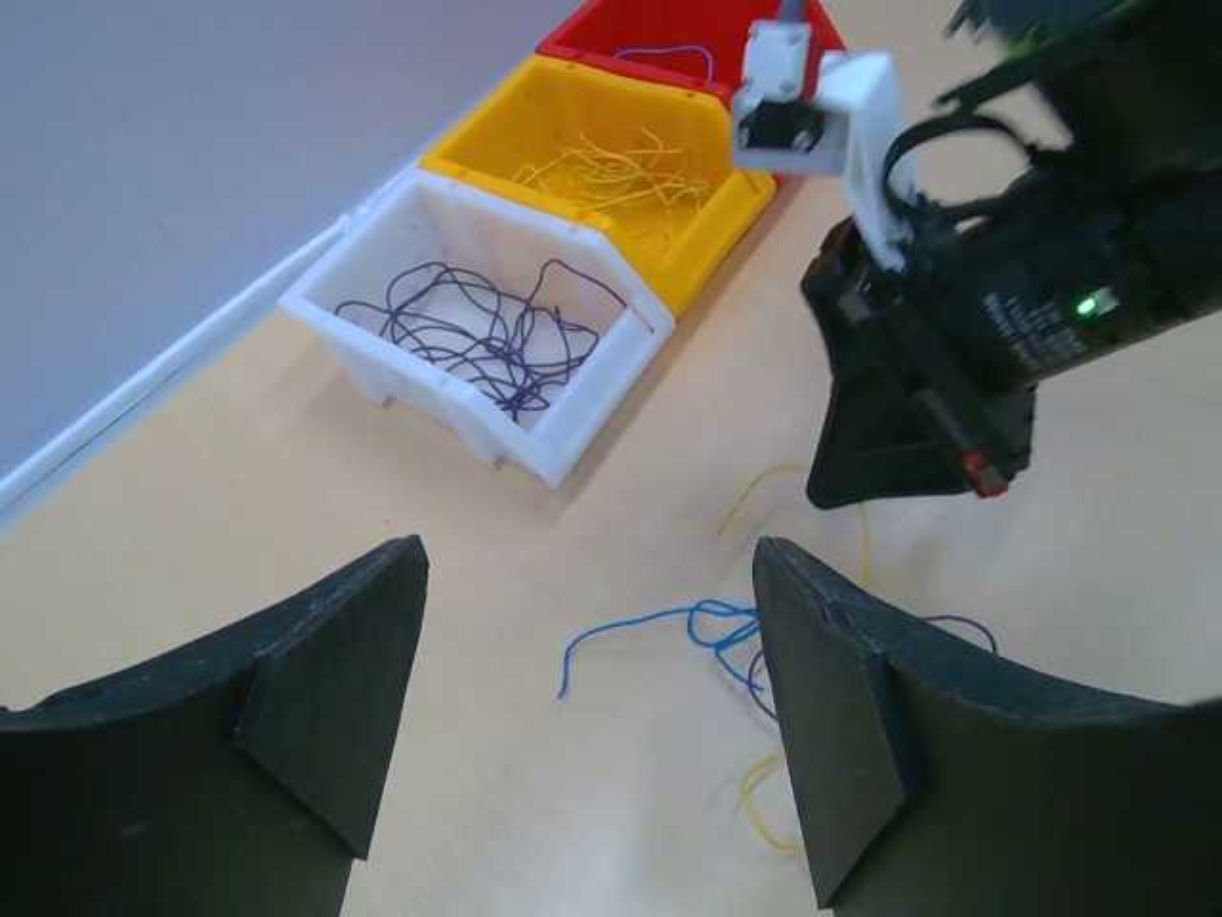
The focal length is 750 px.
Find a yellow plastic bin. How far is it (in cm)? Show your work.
Pixel: (613, 153)
Opposite edges: (497, 90), (742, 234)
Size in the image = sqrt((742 - 497)^2 + (234 - 90)^2) = 284 px
Actual size ≈ 18.3 cm
Distance = focal length * actual size / size in the image = 750 * 18.3 / 284 = 48.3 cm
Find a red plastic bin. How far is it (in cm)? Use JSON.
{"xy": [604, 29], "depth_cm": 51.8}
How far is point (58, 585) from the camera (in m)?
0.429
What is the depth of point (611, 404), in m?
0.398
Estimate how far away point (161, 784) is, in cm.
6.6
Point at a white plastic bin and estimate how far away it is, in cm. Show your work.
Pixel: (430, 218)
Opposite edges: (411, 404), (548, 216)
Size in the image = sqrt((548 - 411)^2 + (404 - 216)^2) = 233 px
Actual size ≈ 13.0 cm
Distance = focal length * actual size / size in the image = 750 * 13.0 / 233 = 41.8 cm
